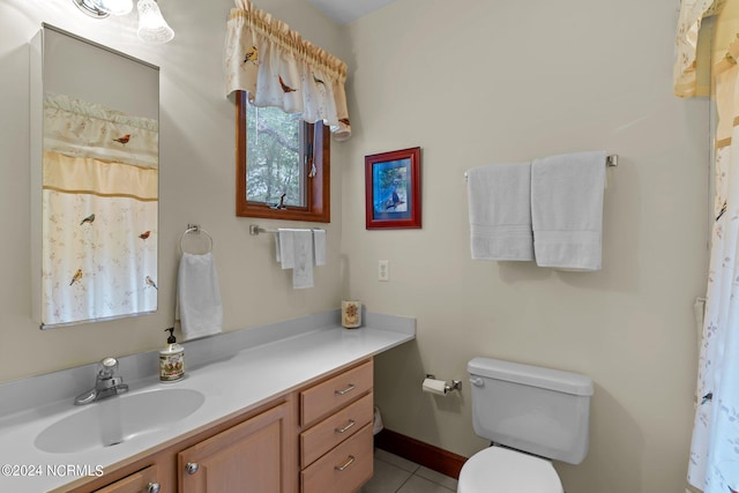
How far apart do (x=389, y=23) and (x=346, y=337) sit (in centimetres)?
180

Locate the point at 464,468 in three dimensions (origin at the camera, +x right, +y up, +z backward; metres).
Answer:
(0.36, -0.84, -1.35)

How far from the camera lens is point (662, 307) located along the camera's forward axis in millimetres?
1390

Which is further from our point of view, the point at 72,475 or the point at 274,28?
the point at 274,28

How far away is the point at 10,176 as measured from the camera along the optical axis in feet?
3.53

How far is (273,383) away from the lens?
129 cm

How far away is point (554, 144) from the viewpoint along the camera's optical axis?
160cm

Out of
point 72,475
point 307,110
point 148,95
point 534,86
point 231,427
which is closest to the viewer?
point 72,475

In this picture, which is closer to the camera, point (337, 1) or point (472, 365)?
point (472, 365)

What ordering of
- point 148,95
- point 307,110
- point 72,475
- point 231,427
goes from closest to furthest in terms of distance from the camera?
1. point 72,475
2. point 231,427
3. point 148,95
4. point 307,110

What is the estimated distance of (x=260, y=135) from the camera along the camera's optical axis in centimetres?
188

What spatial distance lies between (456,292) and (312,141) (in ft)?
4.03

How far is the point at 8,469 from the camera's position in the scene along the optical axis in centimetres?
81

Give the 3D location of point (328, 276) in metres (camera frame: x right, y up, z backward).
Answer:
(-0.25, -0.18, -2.20)

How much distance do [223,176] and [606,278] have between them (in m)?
1.73

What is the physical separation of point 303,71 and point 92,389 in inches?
67.2

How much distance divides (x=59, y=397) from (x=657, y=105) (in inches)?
93.1

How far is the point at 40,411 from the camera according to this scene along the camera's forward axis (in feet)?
3.57

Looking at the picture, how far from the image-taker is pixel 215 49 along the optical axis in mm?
1608

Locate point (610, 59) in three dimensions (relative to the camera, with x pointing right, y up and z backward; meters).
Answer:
(0.99, 0.77, -1.48)

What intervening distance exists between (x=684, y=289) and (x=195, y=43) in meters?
2.20

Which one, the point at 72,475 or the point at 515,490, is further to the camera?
the point at 515,490

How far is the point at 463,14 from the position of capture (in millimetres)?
1833
